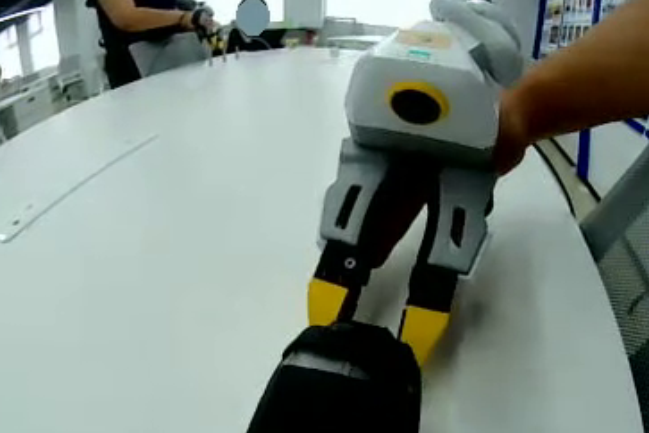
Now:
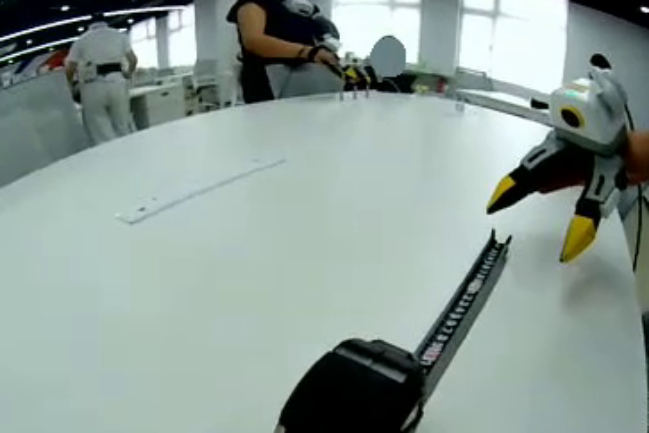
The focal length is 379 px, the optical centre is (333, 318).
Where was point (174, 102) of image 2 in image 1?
[42, 107]
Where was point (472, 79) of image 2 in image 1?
[342, 27]
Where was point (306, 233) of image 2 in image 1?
[200, 206]
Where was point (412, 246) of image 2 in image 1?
[320, 196]
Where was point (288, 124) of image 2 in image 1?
[159, 99]
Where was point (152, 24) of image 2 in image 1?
[13, 31]
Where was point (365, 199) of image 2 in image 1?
[257, 157]
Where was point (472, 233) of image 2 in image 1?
hidden
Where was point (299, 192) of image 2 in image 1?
[183, 163]
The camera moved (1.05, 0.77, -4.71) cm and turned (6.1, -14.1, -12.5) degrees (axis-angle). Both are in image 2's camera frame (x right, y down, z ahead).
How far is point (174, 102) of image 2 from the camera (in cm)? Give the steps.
In image 1: (42, 107)
Lens distortion: too large to triangulate
Depth by eye ≈ 302.7 cm
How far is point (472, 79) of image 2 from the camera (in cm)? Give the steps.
In image 1: (342, 27)
Lens distortion: too large to triangulate
Depth by eye ≈ 412.8 cm
